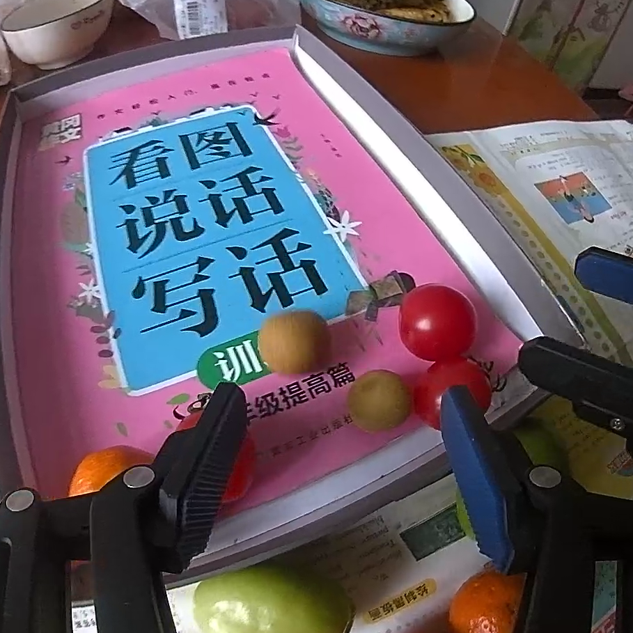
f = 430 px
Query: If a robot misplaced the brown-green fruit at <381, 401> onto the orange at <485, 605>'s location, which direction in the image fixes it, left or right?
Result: Left.
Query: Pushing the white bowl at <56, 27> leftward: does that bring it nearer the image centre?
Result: No.
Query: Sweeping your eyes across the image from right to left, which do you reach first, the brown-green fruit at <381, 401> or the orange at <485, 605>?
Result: The orange.
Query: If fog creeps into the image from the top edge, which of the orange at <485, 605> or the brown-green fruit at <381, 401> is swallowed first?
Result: The brown-green fruit.
